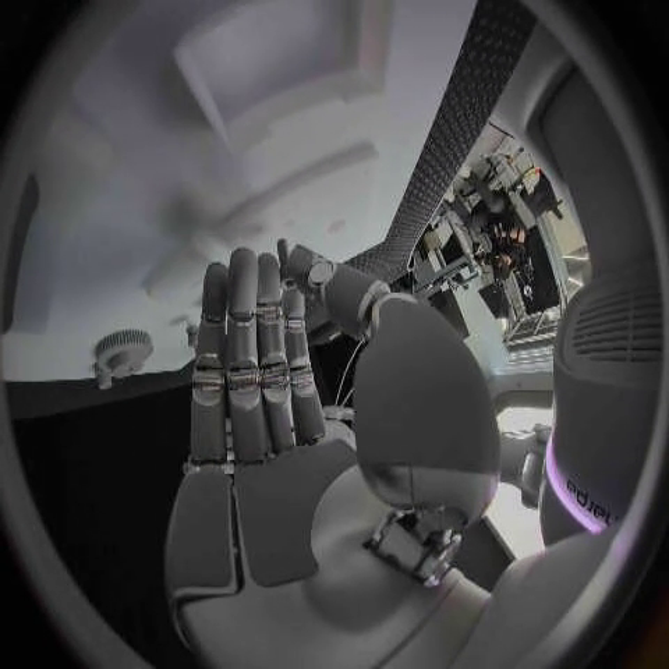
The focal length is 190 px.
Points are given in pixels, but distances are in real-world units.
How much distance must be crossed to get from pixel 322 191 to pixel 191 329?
0.520 ft

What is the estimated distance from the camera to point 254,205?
0.326ft

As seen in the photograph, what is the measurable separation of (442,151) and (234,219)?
18.4 centimetres

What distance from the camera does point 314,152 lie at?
0.286 feet

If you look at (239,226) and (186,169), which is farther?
(239,226)

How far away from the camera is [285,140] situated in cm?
7.3

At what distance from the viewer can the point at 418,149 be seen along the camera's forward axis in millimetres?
116

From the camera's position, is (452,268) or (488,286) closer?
(452,268)

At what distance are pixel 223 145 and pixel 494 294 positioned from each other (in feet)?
11.20

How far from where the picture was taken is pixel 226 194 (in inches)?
3.24

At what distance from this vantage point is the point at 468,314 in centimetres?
257.5

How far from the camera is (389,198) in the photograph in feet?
0.55

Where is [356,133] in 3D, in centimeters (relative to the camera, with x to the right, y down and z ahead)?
(1.4, -9.4, 8.6)

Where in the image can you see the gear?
[124, 344]

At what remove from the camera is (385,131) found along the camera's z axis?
92 mm

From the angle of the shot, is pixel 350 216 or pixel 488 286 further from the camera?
pixel 488 286

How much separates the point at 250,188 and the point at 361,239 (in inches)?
6.30

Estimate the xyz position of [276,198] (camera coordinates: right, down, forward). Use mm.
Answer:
(-35, -68, 104)
